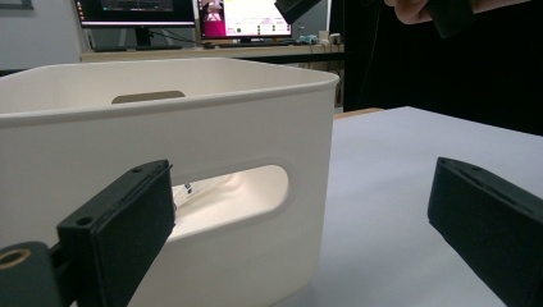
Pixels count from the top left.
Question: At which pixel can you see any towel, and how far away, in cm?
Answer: Towel not found.

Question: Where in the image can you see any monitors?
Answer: <247, 18>

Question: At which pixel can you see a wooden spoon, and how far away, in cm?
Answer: Not found.

